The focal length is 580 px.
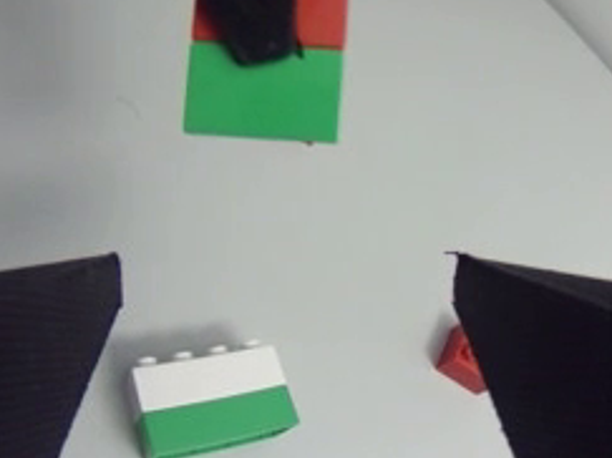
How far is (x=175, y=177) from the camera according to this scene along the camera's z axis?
313 millimetres

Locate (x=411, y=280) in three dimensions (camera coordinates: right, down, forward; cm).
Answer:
(6.2, 3.2, 33.8)

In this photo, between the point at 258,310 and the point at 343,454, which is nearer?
the point at 343,454

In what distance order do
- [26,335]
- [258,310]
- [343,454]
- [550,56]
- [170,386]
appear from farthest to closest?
[550,56] > [258,310] > [343,454] > [170,386] > [26,335]

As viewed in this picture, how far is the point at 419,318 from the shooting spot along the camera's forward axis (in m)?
0.33

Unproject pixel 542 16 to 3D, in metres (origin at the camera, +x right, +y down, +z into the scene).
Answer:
(0.286, -0.243, 0.608)

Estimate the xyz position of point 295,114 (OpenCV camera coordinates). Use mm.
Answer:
(-2, -23, 113)

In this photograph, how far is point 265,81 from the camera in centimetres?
11.2

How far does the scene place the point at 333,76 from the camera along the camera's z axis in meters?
0.11

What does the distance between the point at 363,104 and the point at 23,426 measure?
356 millimetres

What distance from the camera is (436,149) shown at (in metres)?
0.41

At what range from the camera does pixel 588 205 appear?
443 millimetres

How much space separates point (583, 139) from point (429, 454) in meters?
0.35

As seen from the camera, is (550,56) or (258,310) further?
(550,56)

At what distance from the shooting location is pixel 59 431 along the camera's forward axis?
0.09m

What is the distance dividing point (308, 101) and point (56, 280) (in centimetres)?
5.9

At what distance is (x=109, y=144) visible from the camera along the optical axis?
12.08 inches

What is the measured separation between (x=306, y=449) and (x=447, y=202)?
19.6 cm

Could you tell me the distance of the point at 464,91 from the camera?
45.9 cm

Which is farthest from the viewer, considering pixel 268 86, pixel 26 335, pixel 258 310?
pixel 258 310

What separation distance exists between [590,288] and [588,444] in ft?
0.07

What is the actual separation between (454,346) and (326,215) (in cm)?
10.7

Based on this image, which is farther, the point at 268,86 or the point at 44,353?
the point at 268,86
